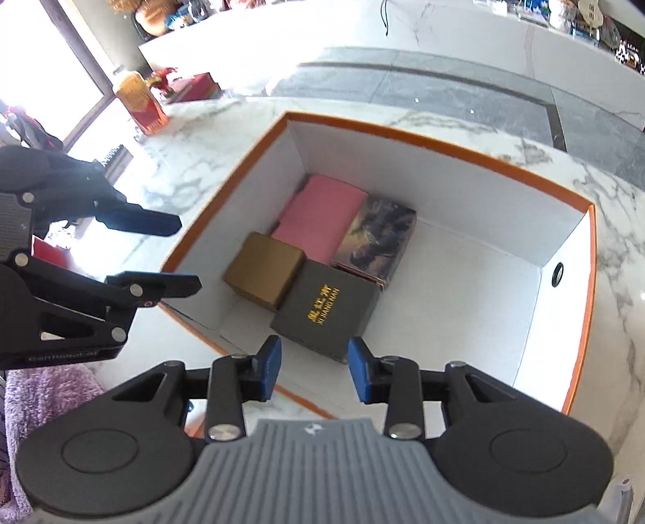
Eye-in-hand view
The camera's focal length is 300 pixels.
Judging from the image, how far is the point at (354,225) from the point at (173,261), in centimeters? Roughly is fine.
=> 18
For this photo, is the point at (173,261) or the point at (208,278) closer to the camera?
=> point at (173,261)
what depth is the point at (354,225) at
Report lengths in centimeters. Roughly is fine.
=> 31
